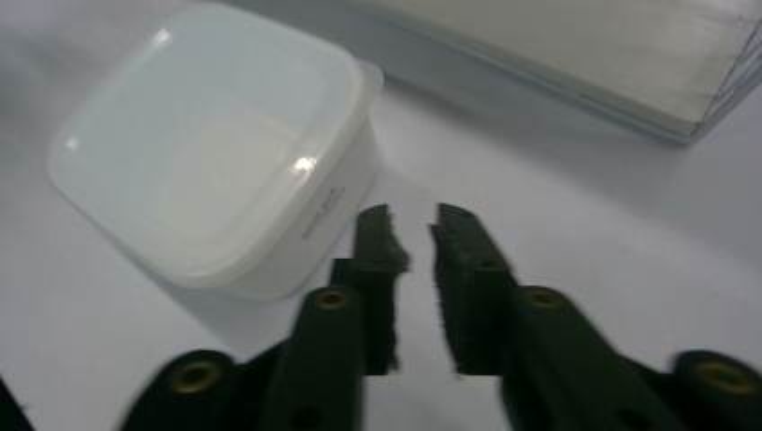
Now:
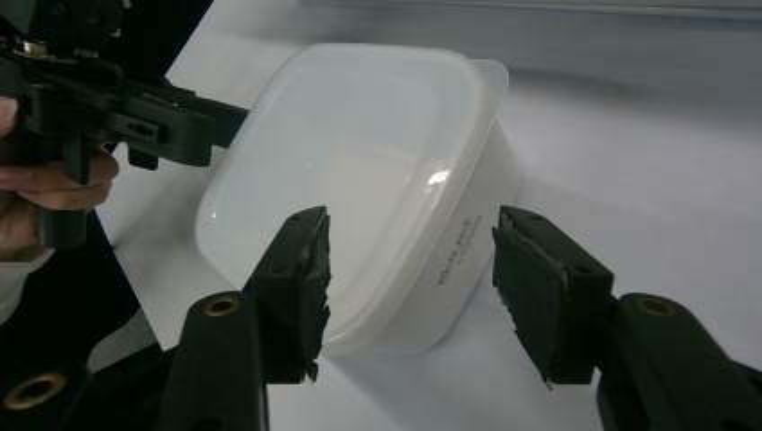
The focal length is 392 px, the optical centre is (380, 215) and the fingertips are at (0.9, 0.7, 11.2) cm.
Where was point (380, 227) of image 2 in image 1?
[253, 187]
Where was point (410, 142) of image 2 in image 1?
[292, 119]
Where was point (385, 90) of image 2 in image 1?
[276, 67]
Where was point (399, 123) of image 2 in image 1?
[285, 100]
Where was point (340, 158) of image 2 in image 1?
[221, 119]
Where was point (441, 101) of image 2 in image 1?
[325, 89]
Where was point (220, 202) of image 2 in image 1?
[81, 134]
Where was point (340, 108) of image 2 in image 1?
[229, 72]
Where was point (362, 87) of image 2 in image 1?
[254, 58]
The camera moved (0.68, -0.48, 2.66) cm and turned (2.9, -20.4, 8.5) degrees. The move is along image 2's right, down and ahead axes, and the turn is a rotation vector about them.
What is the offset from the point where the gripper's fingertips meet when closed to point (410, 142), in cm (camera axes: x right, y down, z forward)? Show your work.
Match in image 1: (292, 119)
Lens distortion: small
With the camera's turn undone = (292, 119) rotated by (-2.9, 20.4, -8.5) degrees = (422, 145)
Disparity in x = 422 - 410 = 12 px
Pixels from centre = 422 - 380 = 42 px
Depth = (focal length * move right - pixels from centre * move ahead) / disparity = (392 * 0.68 - 42 * 2.66) / 12 = (266.56 - 111.72) / 12 = 154.84 / 12 = 12.9 cm
Right of the camera = (x - centre x) * depth / focal length = (410 - 380) * 12.9 / 392 = 1.0 cm
Down from the camera = (y - centre y) * depth / focal length = (142 - 215) * 12.9 / 392 = -2.4 cm
Offset = (right, down, depth) - fingertips = (1.0, -2.4, 12.9) - (0.9, 0.7, 11.2) = (0.1, -3.1, 1.7) cm
Would closing now pinch that exact spot? no
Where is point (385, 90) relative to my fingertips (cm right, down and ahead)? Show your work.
Match in image 1: (276, 67)
Lens distortion: small, but the shift is too small to rely on once the turn is undone
Estimated depth: about 14.5 cm
Right of the camera = (x - centre x) * depth / focal length = (385 - 380) * 14.5 / 392 = 0.2 cm
Down from the camera = (y - centre y) * depth / focal length = (90 - 215) * 14.5 / 392 = -4.6 cm
Offset = (right, down, depth) - fingertips = (0.2, -4.6, 14.5) - (0.9, 0.7, 11.2) = (-0.7, -5.3, 3.3) cm
Would closing now pinch that exact spot? no
